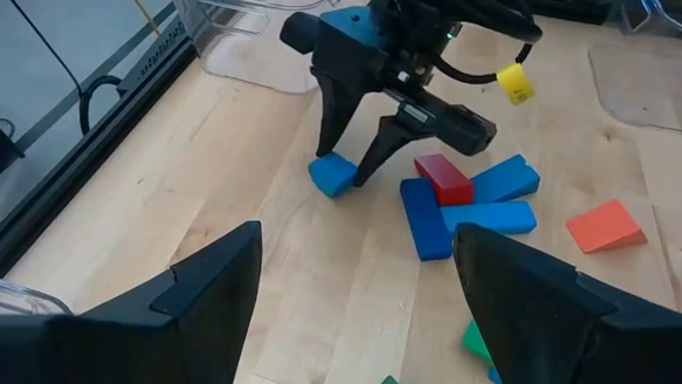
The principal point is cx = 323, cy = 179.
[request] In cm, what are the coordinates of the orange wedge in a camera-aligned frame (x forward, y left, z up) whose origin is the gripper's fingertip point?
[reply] (19.0, -21.5, -1.7)
